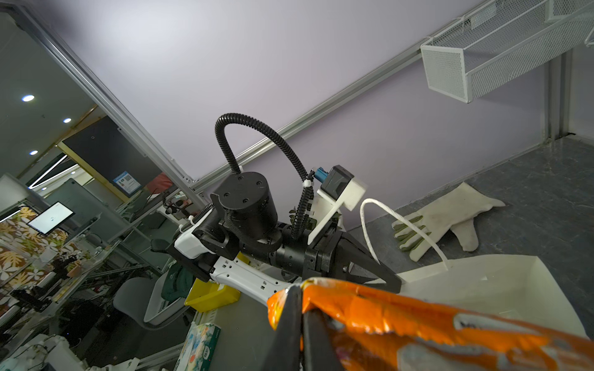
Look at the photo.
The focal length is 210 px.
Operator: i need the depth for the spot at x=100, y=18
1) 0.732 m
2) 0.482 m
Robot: 2)
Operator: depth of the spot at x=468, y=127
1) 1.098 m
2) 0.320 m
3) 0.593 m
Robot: 3)
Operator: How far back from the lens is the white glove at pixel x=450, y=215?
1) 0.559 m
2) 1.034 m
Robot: 1)
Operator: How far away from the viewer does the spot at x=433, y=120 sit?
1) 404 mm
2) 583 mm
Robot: 2)
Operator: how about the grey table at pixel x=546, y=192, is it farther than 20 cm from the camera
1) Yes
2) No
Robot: 1)
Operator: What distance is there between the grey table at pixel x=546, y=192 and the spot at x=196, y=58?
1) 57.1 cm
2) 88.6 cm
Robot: 2)
